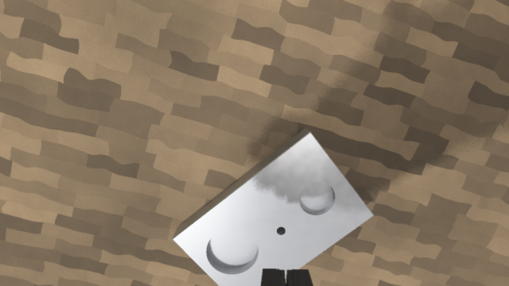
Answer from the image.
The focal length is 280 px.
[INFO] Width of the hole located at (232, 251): 3.4 cm
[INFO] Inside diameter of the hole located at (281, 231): 0.6 cm
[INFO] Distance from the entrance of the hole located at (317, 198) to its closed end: 0.4 cm
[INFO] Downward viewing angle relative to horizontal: 77 degrees
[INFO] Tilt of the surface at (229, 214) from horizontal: 0 degrees
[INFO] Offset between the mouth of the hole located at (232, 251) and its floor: 0.7 cm
